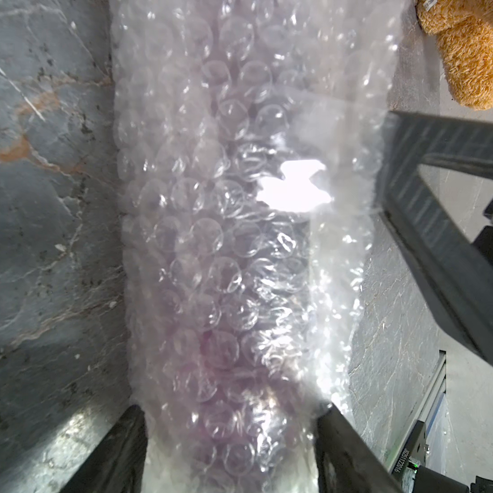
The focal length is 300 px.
the bubble wrap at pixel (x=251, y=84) offset from fingertips:
right 0.005 m; up 0.090 m; forward 0.016 m
